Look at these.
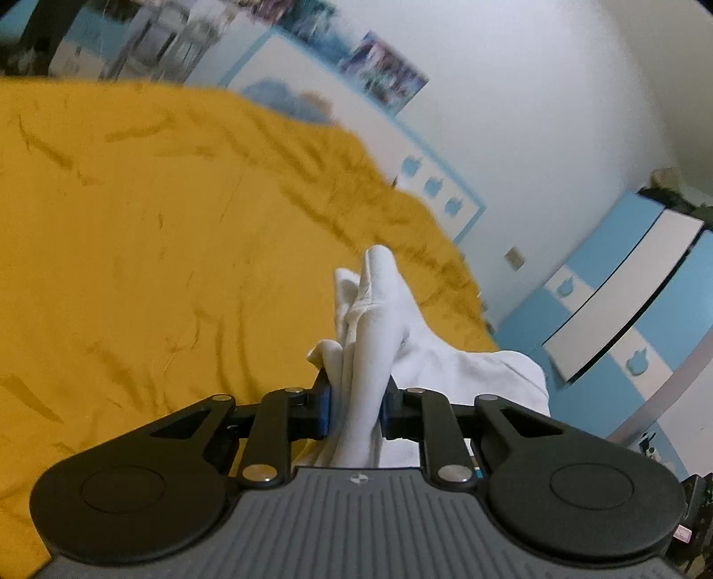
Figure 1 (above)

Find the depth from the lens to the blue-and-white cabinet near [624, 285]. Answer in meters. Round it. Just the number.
1.6
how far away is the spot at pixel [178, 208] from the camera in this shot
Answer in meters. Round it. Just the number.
0.4
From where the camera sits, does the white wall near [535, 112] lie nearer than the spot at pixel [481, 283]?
Yes
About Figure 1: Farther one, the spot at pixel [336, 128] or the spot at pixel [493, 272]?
spot at pixel [493, 272]
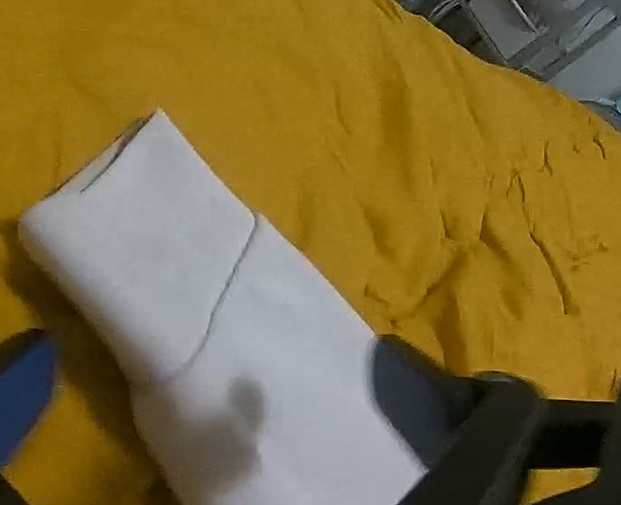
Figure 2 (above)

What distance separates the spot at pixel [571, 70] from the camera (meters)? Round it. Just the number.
1.9
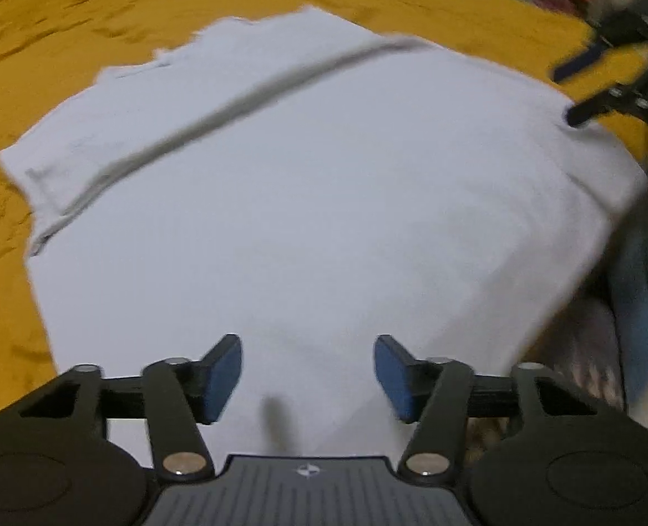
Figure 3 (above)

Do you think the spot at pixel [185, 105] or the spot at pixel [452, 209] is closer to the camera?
spot at pixel [452, 209]
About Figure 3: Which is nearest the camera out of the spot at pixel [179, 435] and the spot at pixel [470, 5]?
spot at pixel [179, 435]
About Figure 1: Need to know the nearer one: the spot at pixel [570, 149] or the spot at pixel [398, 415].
spot at pixel [398, 415]
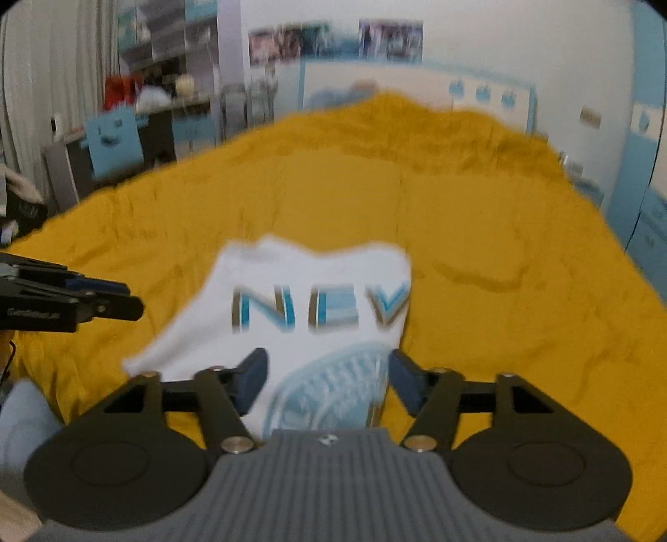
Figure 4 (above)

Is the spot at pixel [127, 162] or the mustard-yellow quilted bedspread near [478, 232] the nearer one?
mustard-yellow quilted bedspread near [478, 232]
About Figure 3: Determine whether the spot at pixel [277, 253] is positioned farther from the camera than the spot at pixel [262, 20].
No
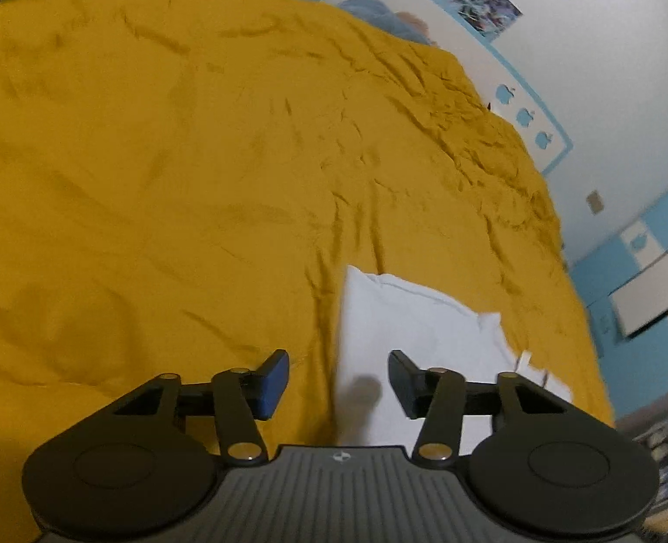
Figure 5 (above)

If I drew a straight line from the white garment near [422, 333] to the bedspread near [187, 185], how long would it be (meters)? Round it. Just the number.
0.2
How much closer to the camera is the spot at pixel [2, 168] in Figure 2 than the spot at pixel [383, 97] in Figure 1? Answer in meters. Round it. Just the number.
1.4
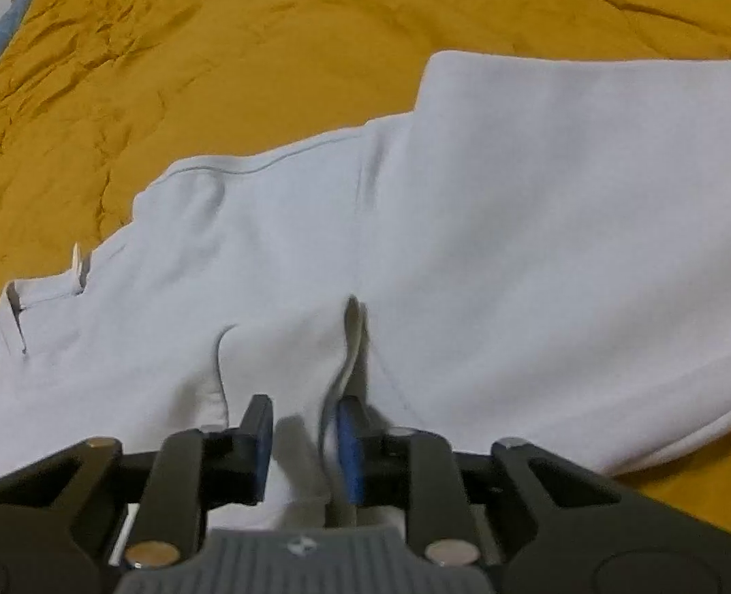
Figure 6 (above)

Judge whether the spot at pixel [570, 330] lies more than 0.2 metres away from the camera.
No
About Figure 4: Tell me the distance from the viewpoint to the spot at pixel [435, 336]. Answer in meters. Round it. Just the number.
0.4
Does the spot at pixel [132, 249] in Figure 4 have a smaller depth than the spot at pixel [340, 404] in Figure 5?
No
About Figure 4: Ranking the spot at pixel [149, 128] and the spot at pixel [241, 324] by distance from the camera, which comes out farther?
spot at pixel [149, 128]
